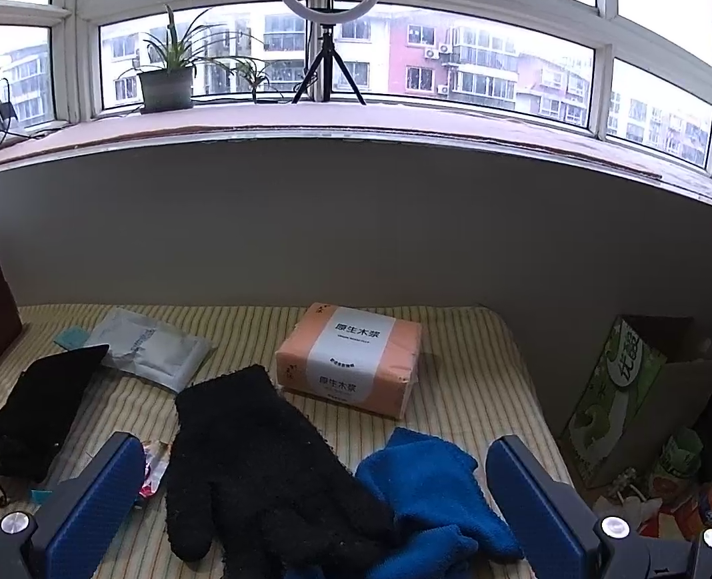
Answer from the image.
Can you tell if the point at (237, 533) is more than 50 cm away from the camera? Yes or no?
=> No.
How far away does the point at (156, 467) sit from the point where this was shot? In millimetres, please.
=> About 245 mm from the camera.
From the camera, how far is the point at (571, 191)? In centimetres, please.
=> Estimated at 41.0 cm.
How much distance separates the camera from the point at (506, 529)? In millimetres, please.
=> 211 mm from the camera.
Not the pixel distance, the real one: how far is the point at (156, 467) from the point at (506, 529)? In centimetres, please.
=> I get 23.9 cm.
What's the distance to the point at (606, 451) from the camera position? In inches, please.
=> Looks like 18.9 in.
